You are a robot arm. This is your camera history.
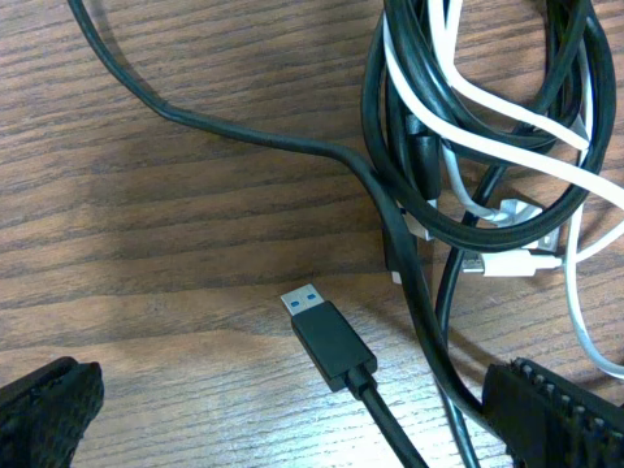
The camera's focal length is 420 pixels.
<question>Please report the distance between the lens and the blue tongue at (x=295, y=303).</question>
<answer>14.0 centimeters or so.</answer>
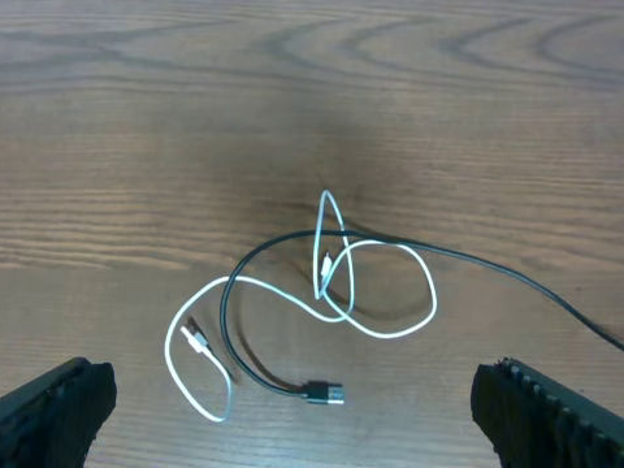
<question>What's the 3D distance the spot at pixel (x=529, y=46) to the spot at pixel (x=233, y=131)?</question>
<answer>roughly 33.3 centimeters</answer>
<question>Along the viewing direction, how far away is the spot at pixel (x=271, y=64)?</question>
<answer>It's 45.5 centimeters away.</answer>
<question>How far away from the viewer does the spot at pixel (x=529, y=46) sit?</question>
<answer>Looks like 46.3 centimeters.</answer>
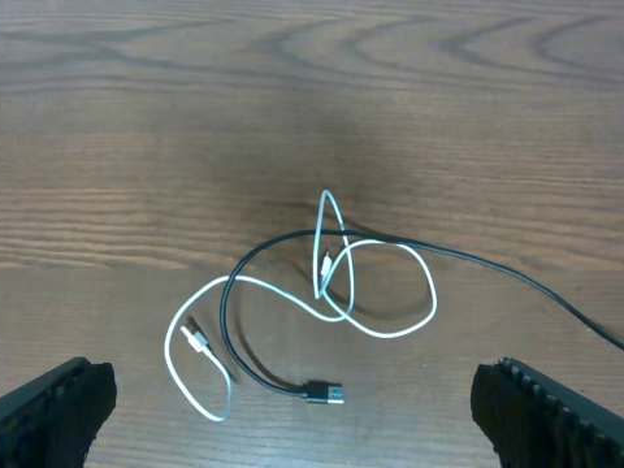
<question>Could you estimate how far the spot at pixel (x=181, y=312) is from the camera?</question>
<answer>Its depth is about 37.1 centimeters.</answer>
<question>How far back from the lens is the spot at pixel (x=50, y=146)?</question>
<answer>It's 42.3 centimeters away.</answer>
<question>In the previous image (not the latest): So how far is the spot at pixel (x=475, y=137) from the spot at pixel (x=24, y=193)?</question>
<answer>It comes to 45.4 centimeters.</answer>
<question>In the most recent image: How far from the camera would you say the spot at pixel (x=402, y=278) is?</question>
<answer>38.2 centimeters.</answer>
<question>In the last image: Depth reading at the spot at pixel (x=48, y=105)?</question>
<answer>43.9 centimeters.</answer>
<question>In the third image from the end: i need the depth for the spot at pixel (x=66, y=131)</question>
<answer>That's 15.2 centimeters.</answer>
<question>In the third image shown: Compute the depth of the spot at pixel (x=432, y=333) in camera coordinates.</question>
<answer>That's 36.8 centimeters.</answer>
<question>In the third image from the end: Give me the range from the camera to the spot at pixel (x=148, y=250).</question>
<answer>14.9 centimeters, roughly.</answer>
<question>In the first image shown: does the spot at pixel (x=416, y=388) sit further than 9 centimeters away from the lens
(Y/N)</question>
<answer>Y.</answer>
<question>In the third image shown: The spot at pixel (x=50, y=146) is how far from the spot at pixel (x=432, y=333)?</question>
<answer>About 41.8 centimeters apart.</answer>
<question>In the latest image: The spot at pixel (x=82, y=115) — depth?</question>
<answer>43.5 centimeters.</answer>
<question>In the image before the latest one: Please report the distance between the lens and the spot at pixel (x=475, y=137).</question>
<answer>It's 42.7 centimeters away.</answer>
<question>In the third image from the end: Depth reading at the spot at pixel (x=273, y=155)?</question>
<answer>About 15.2 centimeters from the camera.</answer>
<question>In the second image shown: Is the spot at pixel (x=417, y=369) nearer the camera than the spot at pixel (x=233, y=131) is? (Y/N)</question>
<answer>Y.</answer>
